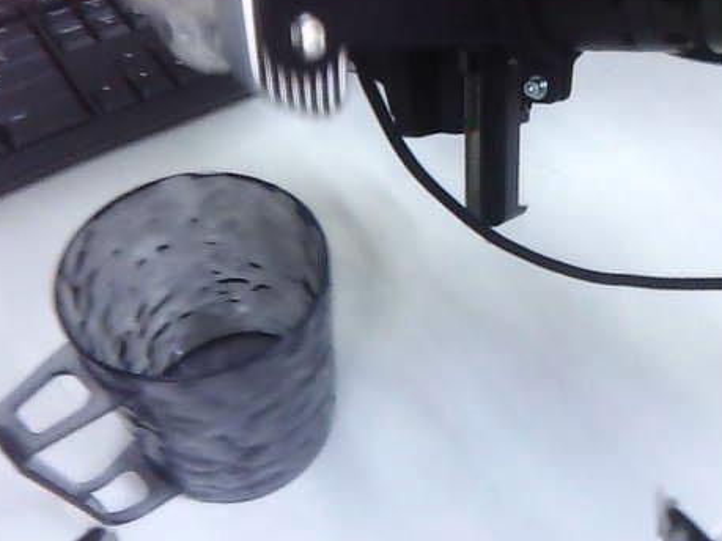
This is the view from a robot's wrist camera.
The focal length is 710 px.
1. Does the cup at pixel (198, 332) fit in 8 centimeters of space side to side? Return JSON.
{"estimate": false}
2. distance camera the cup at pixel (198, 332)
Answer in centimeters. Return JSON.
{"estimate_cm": 30}
